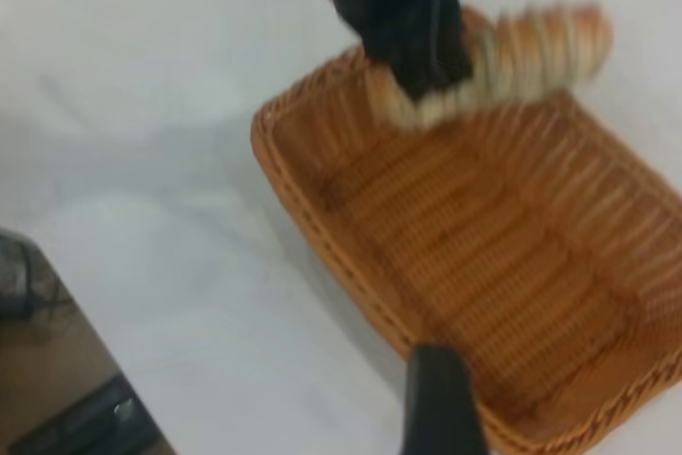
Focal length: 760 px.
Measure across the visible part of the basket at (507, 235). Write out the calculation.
Physical size ≈ 28.3 cm
Edges: (326, 64), (657, 391)
Size in the image = √((657 − 326)² + (391 − 64)²) = 465 px
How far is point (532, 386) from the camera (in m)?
0.503
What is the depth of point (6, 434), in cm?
132.3
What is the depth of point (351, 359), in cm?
52.5
